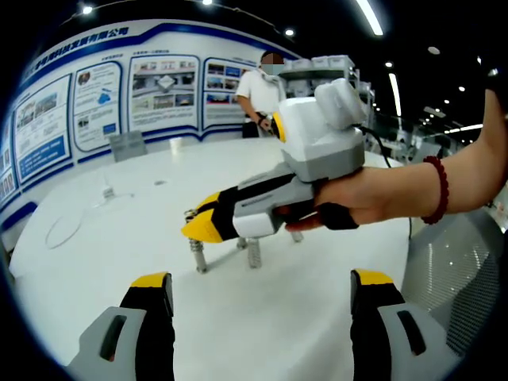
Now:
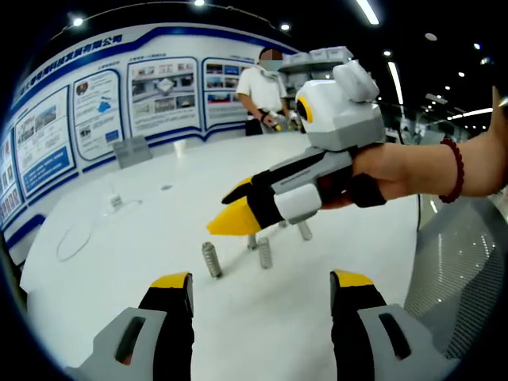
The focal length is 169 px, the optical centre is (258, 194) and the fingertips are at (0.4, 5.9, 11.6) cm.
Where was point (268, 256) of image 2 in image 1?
[257, 255]
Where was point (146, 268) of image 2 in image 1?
[133, 261]
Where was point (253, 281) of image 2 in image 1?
[241, 279]
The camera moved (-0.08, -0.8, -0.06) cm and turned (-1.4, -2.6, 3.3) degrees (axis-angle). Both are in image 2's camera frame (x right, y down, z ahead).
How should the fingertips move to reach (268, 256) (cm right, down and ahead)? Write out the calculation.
Match in image 1: (257, 255)
Lens distortion: small
Corrected for the turn = (257, 255) rotated by (1.4, 2.6, -3.3) degrees = (268, 250)
Parallax in y = 250 - 256 = -6 px, too small to triangulate
Depth by eye ≈ 22.8 cm
Right of the camera ≈ 1.5 cm
Down from the camera ≈ 8.7 cm
From the fingertips = (right, down, depth) - fingertips = (1.5, 8.7, 22.8) - (0.4, 5.9, 11.6) = (1.1, 2.8, 11.2) cm
Between the fingers? no
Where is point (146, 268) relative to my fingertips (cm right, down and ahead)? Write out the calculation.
Match in image 1: (133, 261)
Lens distortion: too large to triangulate
Depth by eye ≈ 20.0 cm
Right of the camera ≈ -17.3 cm
Down from the camera ≈ 11.5 cm
From the fingertips = (right, down, depth) - fingertips = (-17.3, 11.5, 20.0) - (0.4, 5.9, 11.6) = (-17.7, 5.6, 8.4) cm
Between the fingers? no
